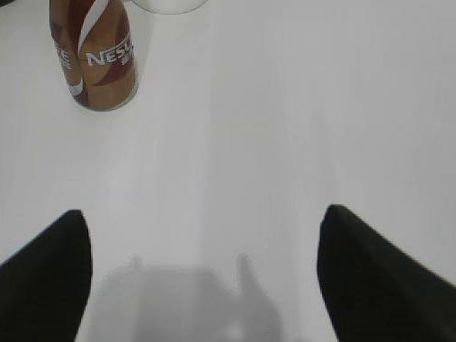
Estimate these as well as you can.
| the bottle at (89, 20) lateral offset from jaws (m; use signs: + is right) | -0.074 |
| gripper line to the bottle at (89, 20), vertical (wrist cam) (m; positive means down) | -0.030 |
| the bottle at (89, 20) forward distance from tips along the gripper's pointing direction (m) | 0.203 |
